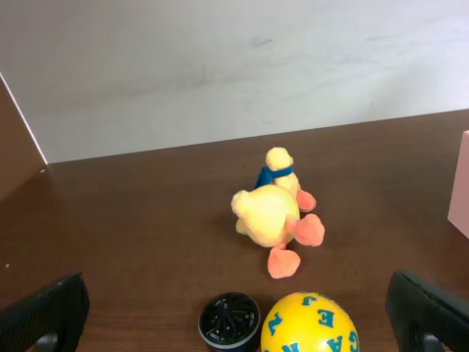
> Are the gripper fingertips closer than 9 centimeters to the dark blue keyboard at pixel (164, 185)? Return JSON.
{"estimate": null}
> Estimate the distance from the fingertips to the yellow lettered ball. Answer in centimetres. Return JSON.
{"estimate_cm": 14}
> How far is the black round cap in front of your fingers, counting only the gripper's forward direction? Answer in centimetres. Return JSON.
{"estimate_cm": 11}
